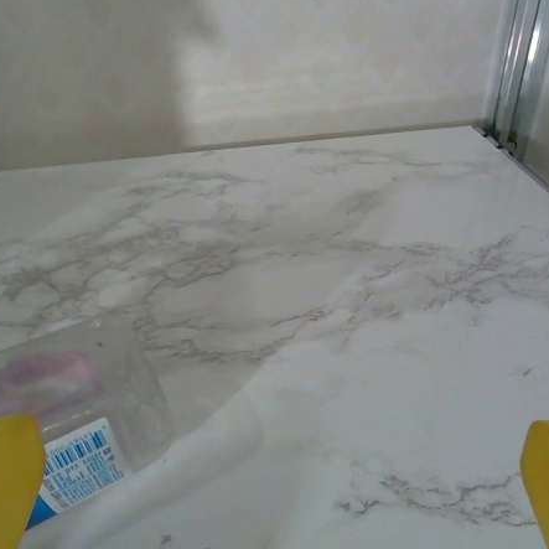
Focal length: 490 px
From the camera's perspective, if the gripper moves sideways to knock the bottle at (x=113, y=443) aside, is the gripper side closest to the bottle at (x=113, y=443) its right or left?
left
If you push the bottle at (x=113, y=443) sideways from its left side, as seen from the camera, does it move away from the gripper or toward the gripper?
toward the gripper
